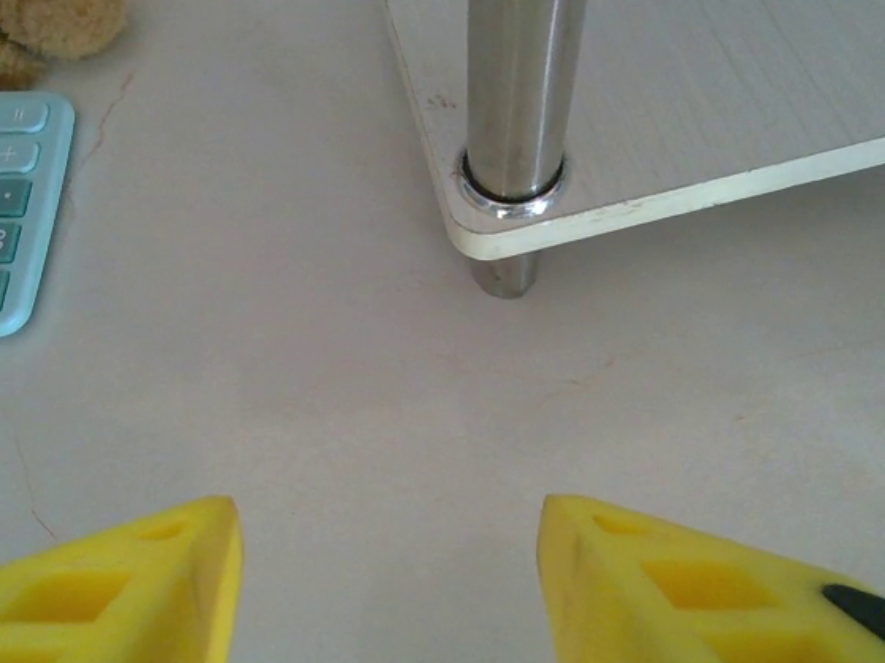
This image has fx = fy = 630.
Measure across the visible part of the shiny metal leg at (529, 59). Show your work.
Real size: about 2.2 cm
Opposite edges: (469, 58), (577, 60)
Apparent size = sqrt((577 - 469)^2 + (60 - 58)^2) = 108 px
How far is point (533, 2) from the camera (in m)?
0.108
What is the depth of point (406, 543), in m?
0.199
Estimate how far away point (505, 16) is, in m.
0.113
